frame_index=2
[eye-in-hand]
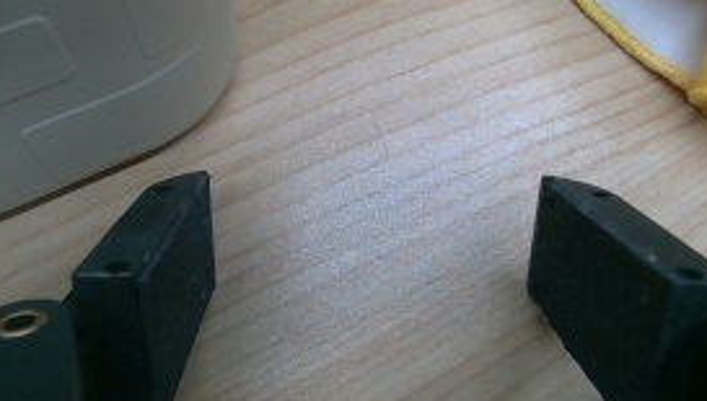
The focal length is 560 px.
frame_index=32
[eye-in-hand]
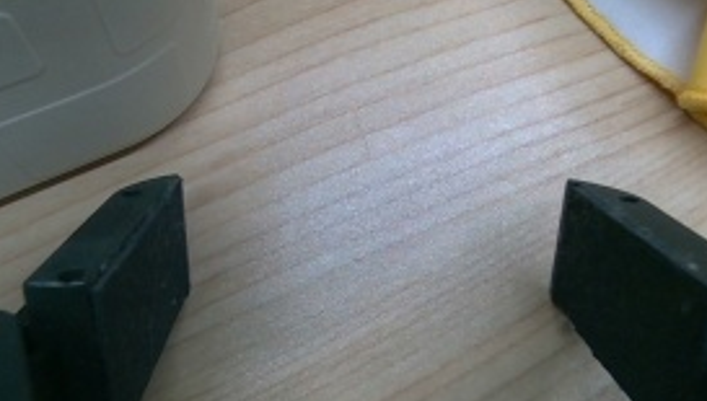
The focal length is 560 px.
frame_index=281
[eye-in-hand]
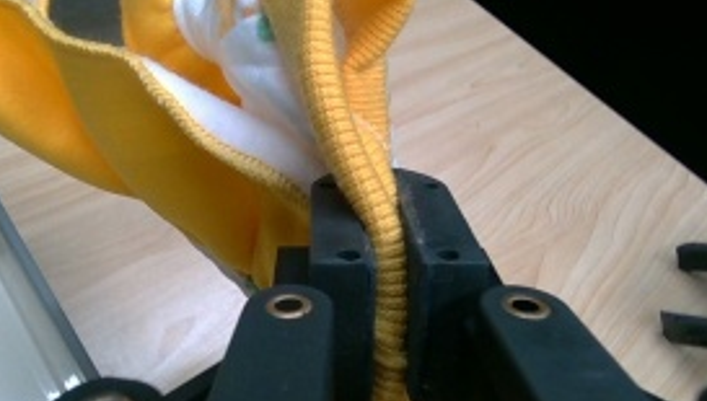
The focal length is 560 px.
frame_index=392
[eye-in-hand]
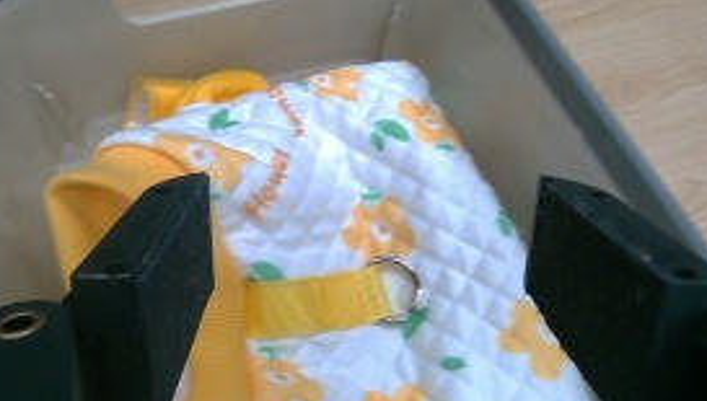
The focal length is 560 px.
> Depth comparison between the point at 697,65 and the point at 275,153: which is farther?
the point at 697,65
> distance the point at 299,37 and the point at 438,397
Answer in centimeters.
16.7 cm
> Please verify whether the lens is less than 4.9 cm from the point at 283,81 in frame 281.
no
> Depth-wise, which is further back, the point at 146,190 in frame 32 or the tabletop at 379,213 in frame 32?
the tabletop at 379,213 in frame 32
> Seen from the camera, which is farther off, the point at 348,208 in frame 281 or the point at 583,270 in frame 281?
the point at 583,270 in frame 281
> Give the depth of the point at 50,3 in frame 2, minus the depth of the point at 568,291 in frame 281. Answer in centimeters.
-34.0 cm
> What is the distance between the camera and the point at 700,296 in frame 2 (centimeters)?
6.4 cm
